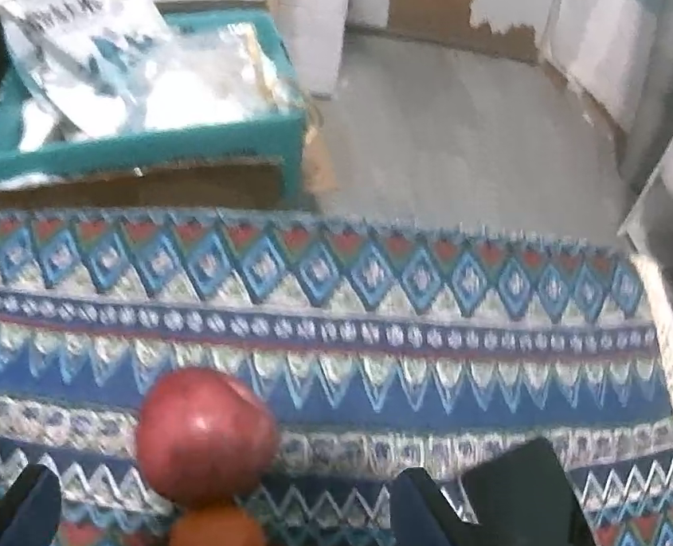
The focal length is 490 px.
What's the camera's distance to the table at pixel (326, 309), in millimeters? 321mm
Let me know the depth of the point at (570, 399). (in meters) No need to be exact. 0.31m
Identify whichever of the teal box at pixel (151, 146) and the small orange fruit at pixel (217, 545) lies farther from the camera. the teal box
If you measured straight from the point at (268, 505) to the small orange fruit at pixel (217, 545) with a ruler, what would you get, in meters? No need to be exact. 0.06m
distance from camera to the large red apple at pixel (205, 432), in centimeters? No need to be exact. 20cm
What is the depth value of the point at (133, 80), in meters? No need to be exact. 0.48m
